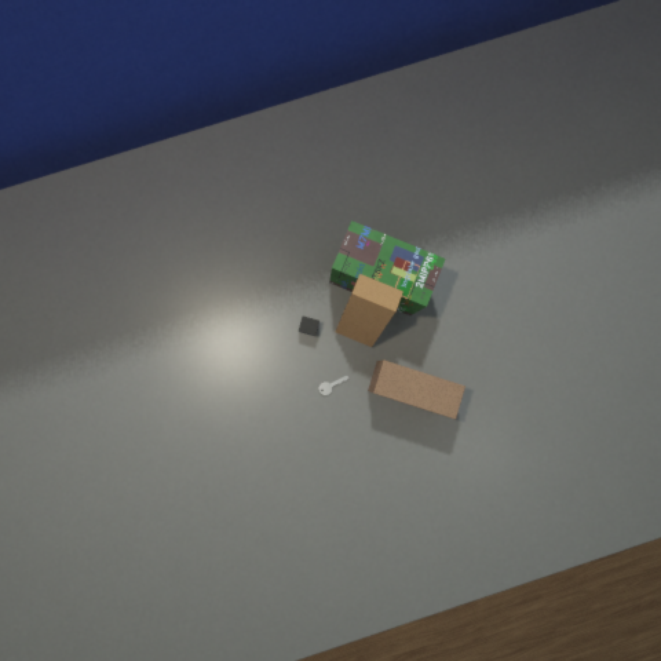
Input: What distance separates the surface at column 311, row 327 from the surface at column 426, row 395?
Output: 195 millimetres.
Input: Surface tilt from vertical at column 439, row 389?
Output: 90°.
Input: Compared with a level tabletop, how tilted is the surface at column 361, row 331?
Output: 71°.
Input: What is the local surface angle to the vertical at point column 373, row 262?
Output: 90°.
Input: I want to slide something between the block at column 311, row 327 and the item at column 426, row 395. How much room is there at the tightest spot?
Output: 103 millimetres.
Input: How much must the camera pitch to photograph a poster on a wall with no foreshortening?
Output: 85°.
